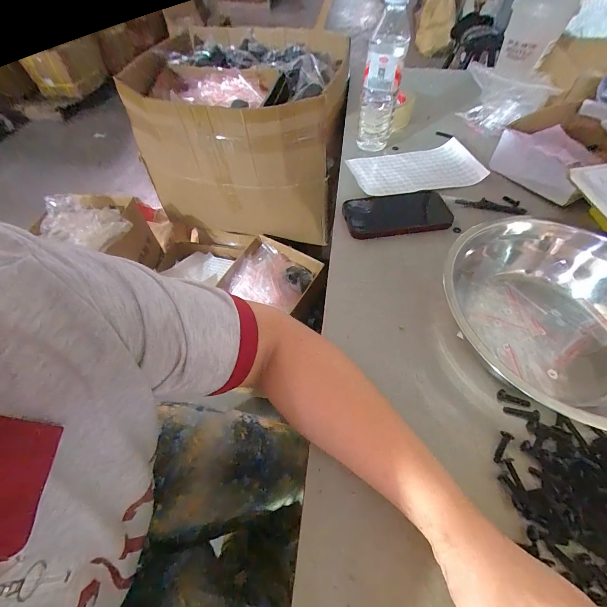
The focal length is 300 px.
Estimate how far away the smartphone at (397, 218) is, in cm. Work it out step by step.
Opposite edges: (345, 221), (449, 208)
True size across the line of sight ≈ 16.7 cm
Apparent size = √((449 - 345)² + (221 - 208)²) = 105 px
Depth = focal length × true size / apparent size = 300 × 16.7 / 105 = 47.7 cm
